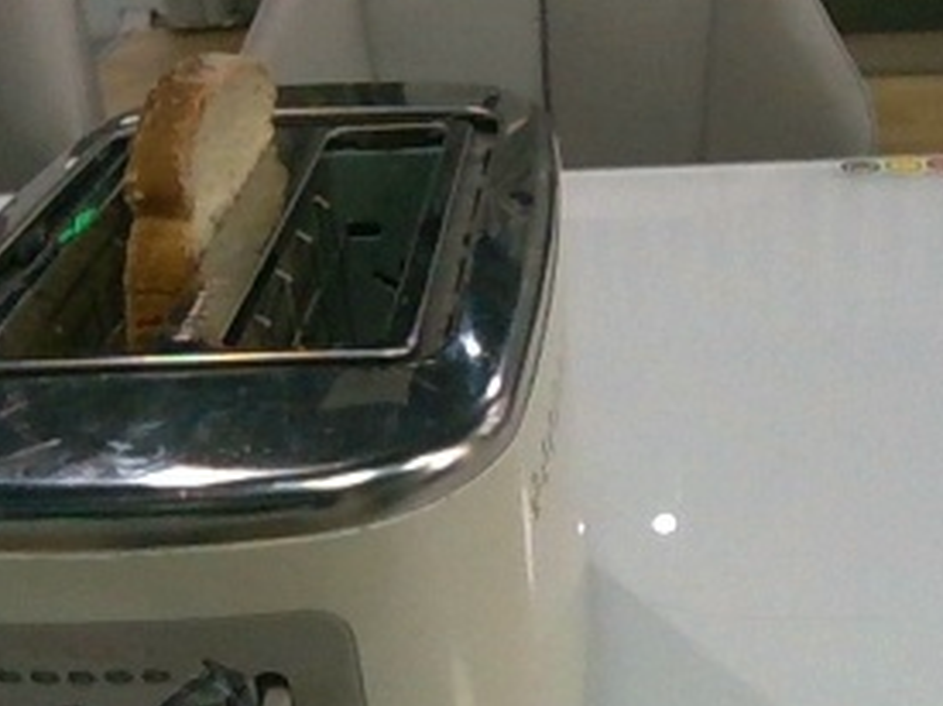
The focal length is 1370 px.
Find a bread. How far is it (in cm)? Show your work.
Location: (207, 118)
Opposite edges: (127, 172), (223, 219)
Apparent size = √((223 − 127)² + (219 − 172)²) = 107 px
Real size ≈ 2.5 cm
Distance from the camera = focal length × real size ÷ apparent size = 1370 × 2.5 ÷ 107 = 32.0 cm
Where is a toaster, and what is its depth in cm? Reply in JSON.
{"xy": [306, 495], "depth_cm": 25.6}
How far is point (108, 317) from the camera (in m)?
0.35
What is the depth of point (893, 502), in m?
0.57
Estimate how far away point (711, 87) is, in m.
1.05
